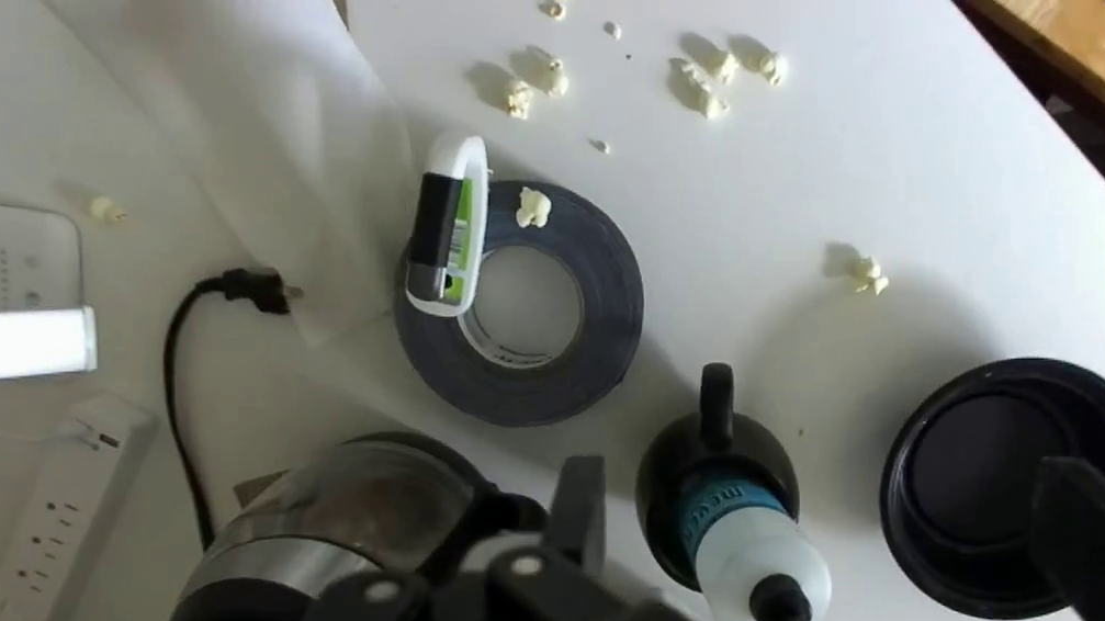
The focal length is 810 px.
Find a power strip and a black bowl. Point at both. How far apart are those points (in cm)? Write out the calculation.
Power strip: pixel (61, 526), depth: about 54.6 cm
Black bowl: pixel (977, 473), depth: about 57.1 cm
Difference across the image: about 63.0 cm
Depth difference = 57.1 - 54.6 = 2.5 cm
Total distance = sqrt(difference across the image^2 + depth difference^2) = sqrt(63.0^2 + 2.5^2) = 63.0 cm
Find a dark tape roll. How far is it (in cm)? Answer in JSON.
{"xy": [604, 312], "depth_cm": 50.0}
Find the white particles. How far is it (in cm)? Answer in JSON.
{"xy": [714, 100], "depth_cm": 50.9}
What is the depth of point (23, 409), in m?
0.55
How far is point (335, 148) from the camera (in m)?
0.50
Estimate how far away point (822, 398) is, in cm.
56.2
